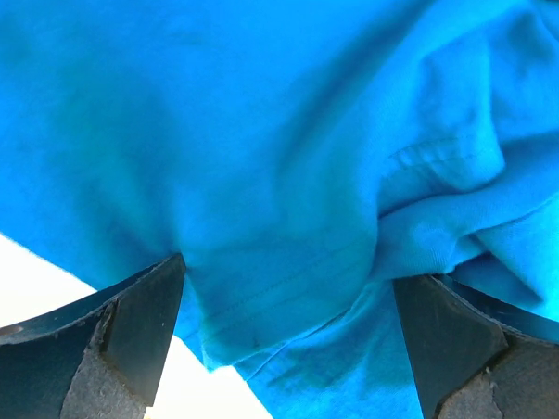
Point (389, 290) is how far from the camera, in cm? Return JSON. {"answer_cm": 14.4}
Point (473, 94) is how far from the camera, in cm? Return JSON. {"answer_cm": 11.3}
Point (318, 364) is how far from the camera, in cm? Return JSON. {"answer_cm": 15.3}
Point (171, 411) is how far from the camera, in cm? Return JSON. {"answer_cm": 21.2}
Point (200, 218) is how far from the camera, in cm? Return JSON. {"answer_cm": 13.3}
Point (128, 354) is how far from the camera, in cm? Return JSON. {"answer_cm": 9.9}
